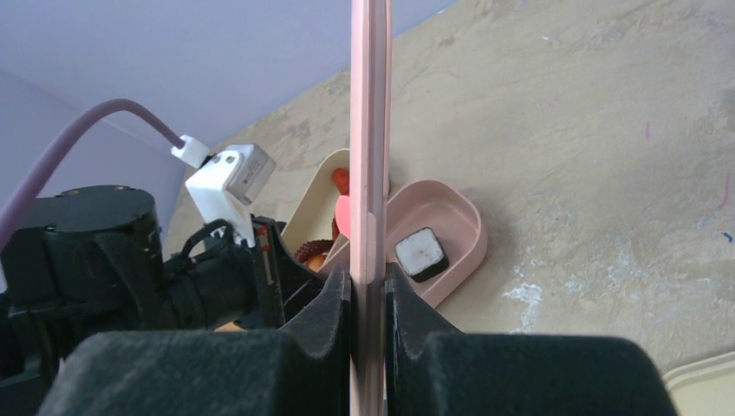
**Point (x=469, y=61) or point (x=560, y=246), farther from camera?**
Point (x=469, y=61).

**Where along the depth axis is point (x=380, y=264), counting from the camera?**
Approximately 121 millimeters.

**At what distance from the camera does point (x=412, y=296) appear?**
Approximately 104 millimeters.

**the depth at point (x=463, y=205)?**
Approximately 369 millimeters.

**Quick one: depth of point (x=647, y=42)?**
Approximately 336 millimeters.

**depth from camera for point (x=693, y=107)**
Approximately 294 millimeters.

